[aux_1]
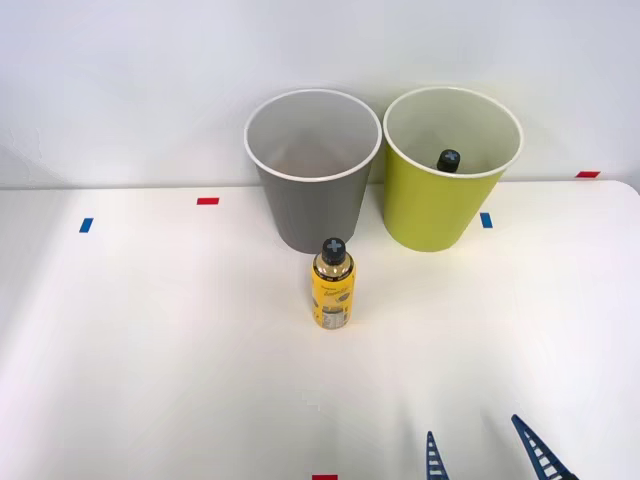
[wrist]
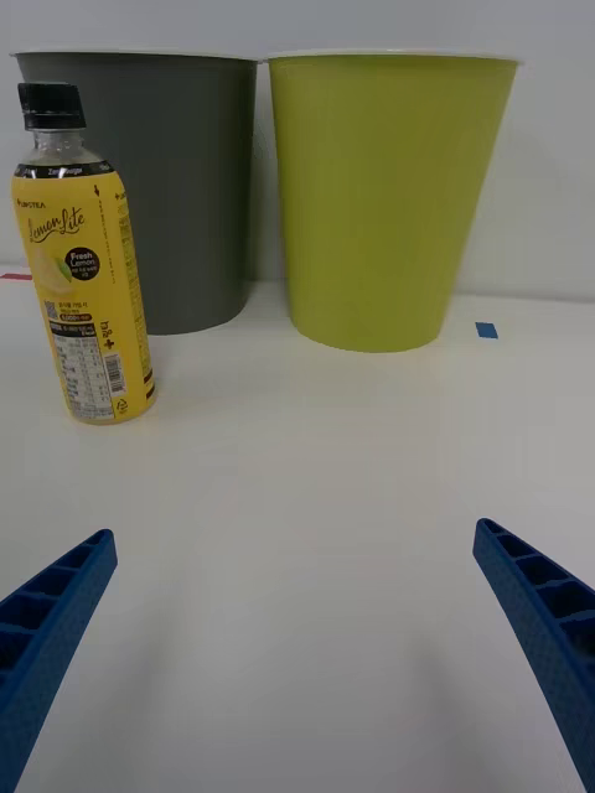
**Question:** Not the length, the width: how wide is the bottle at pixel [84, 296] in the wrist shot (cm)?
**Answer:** 6.3 centimeters

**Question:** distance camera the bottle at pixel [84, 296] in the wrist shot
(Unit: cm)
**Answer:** 29.3 centimeters

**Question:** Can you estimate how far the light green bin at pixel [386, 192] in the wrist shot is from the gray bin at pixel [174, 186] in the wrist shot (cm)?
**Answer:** 17.2 centimeters

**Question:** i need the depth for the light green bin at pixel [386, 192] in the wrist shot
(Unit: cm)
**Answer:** 37.1 centimeters

